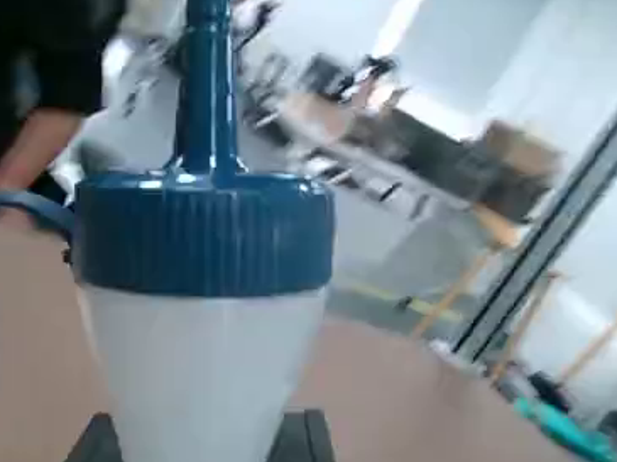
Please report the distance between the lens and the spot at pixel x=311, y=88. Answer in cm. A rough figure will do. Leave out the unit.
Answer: 259
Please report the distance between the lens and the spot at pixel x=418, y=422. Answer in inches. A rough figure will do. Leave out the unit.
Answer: 27
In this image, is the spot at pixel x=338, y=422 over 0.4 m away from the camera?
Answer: Yes
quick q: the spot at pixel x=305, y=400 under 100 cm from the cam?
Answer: Yes
